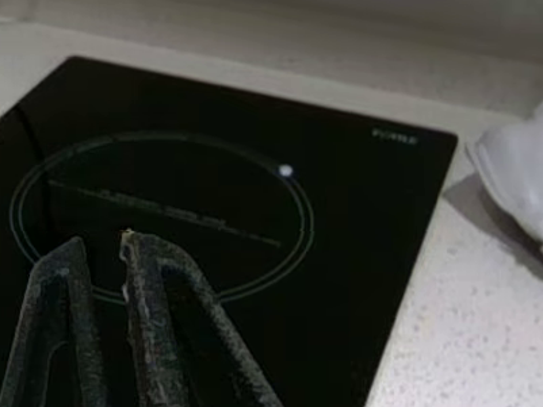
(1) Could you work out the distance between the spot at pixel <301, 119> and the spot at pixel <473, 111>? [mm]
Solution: 128mm
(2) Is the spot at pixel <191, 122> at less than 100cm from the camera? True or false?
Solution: true
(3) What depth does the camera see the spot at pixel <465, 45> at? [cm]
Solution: 72.4cm
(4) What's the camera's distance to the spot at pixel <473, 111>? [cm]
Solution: 71.1cm
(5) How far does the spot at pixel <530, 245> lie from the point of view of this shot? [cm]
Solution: 58.8cm
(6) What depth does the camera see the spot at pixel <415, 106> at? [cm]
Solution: 71.1cm
